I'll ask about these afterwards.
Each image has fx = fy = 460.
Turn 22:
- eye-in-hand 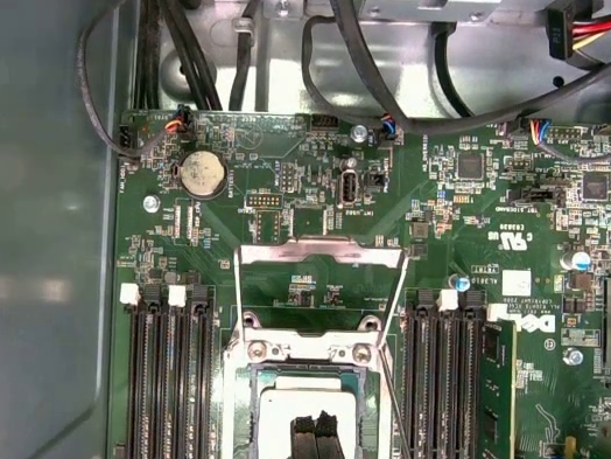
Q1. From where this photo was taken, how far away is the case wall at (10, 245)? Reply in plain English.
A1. Depth: 13.2 centimeters.

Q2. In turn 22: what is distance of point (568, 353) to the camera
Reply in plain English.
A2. It's roughly 21.5 centimeters from the lens.

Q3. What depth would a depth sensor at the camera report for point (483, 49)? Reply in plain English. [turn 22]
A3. I'd estimate 23.6 centimeters.

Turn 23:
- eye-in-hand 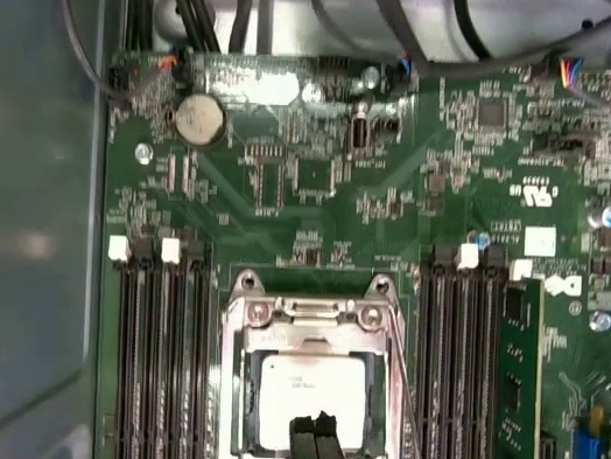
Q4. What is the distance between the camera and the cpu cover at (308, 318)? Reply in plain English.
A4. Its depth is about 18.7 centimeters.

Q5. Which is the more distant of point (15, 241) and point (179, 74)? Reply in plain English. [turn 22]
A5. Point (179, 74) lies farther out.

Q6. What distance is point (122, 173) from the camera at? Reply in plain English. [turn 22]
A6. About 21.0 centimeters.

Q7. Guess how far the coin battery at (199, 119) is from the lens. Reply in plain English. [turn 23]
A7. Depth: 18.8 centimeters.

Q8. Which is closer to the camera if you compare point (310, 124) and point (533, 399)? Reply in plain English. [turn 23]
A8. Point (533, 399) is closer to the camera.

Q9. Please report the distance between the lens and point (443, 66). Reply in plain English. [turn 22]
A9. About 22.4 centimeters.

